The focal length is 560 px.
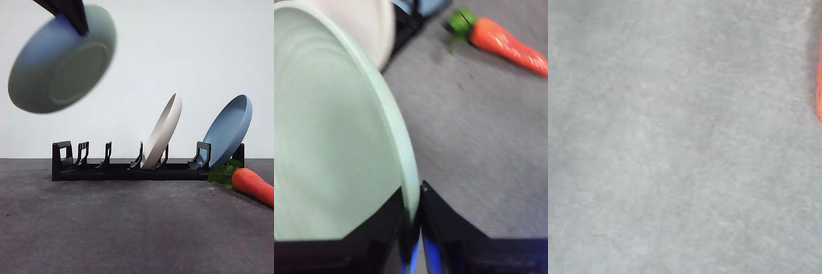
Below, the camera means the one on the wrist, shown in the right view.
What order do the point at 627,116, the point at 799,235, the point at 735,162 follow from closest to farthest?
the point at 799,235 < the point at 735,162 < the point at 627,116

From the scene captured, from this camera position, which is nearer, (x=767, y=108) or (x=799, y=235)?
(x=799, y=235)

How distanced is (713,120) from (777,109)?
4.0 centimetres

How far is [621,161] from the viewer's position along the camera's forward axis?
36.6 centimetres

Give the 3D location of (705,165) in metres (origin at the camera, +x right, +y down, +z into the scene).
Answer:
(0.013, 0.017, 0.352)

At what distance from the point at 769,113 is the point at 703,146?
46 millimetres

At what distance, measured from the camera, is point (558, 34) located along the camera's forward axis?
40.8 centimetres

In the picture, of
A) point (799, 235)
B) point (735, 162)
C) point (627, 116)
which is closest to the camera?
point (799, 235)

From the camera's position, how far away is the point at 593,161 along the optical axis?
14.60 inches

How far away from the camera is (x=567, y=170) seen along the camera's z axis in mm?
373

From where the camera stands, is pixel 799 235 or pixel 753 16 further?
pixel 753 16

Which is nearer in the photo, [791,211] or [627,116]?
[791,211]

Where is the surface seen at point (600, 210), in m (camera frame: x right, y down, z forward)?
(-0.054, 0.046, 0.359)

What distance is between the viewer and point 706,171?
0.351 m

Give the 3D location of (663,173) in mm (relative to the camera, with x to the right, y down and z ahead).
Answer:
(-14, 22, 357)

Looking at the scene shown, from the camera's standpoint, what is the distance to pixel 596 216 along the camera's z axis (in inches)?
14.13

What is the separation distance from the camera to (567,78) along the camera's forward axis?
1.293 ft

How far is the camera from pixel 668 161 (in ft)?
1.176

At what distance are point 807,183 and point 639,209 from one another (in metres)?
0.102

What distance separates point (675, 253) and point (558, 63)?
0.160m

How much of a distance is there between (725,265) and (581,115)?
138 mm

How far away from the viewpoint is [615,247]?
35.0cm

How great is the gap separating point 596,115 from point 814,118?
0.142 meters
